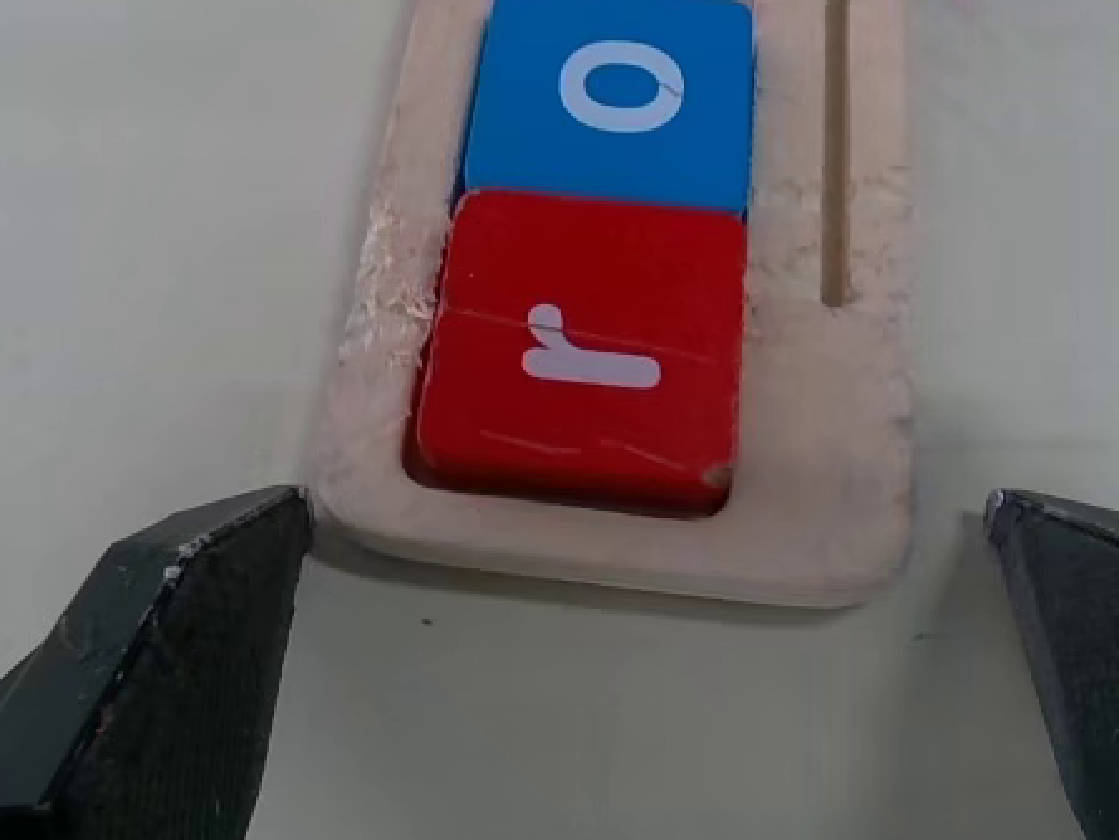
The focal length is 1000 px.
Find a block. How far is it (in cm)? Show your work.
Position in the image: (614, 94)
Edge pixels: (478, 84), (749, 107)
Size in the image = sqrt((749 - 478)^2 + (107 - 84)^2) = 272 px
Actual size: about 3.0 cm
Depth = focal length * actual size / size in the image = 1000 * 3.0 / 272 = 11.0 cm
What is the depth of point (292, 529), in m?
0.097
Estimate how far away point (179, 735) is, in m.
0.070
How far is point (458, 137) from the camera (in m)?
0.114
